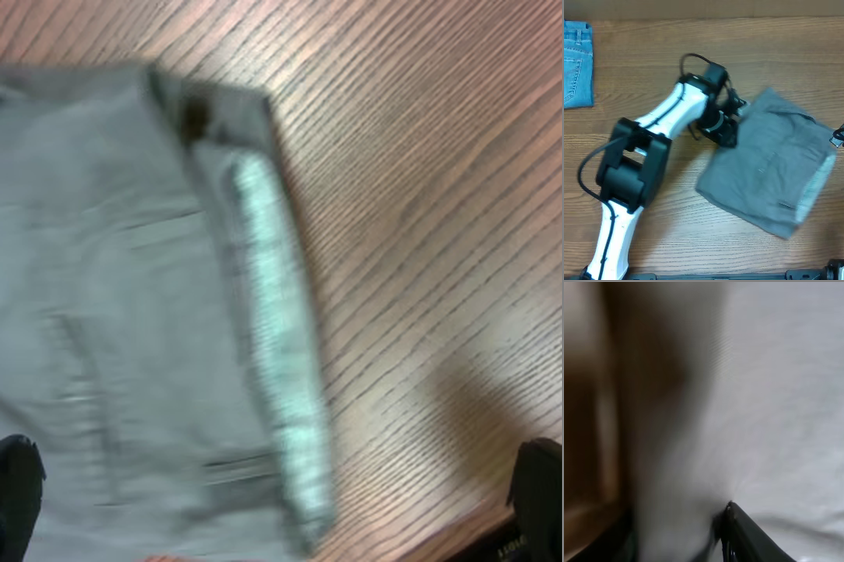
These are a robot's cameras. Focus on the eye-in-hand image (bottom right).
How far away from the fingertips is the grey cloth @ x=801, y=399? 7.8 cm.
